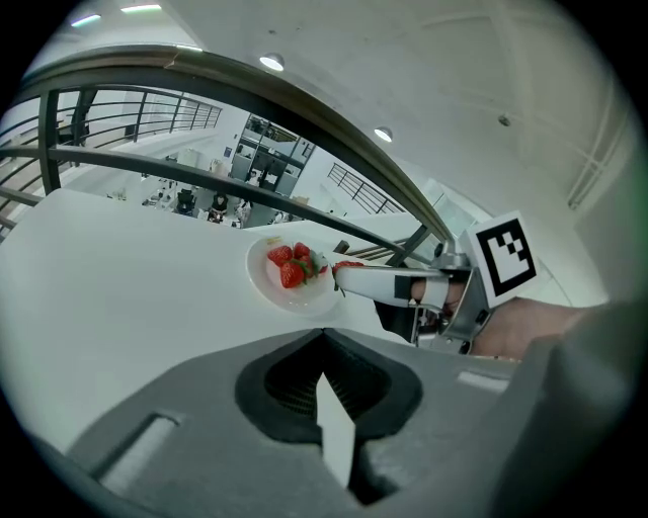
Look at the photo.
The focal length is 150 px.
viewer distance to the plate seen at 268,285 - 19 centimeters
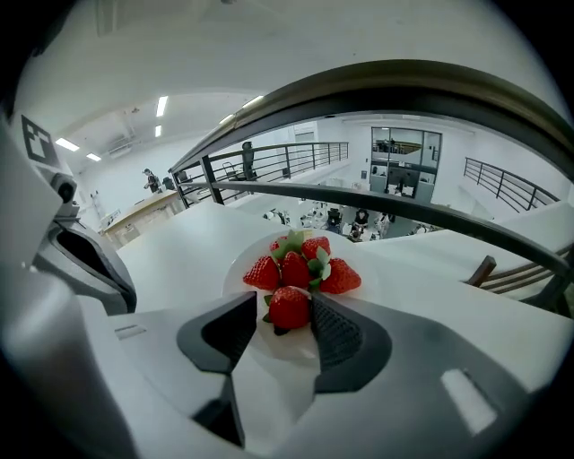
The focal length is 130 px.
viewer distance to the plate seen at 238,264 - 16 centimeters
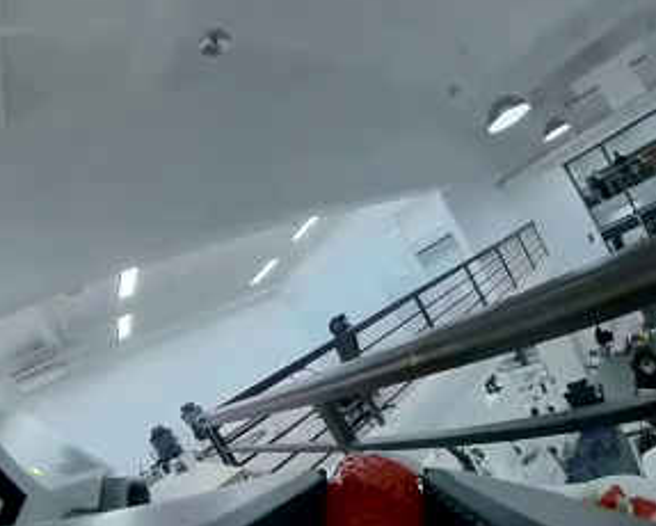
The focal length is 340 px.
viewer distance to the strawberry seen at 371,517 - 9 centimeters
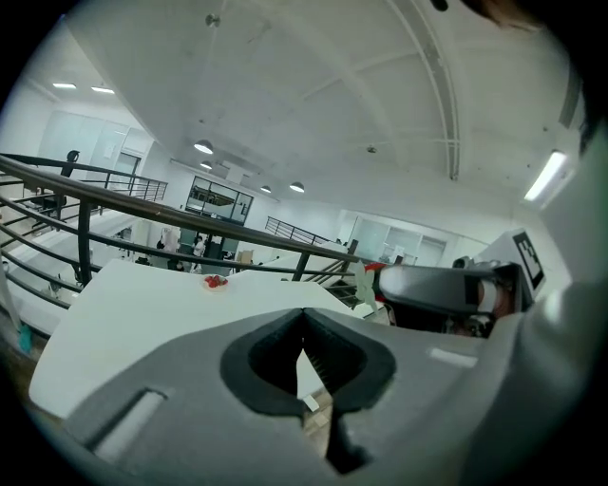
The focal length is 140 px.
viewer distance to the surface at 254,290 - 67 centimeters
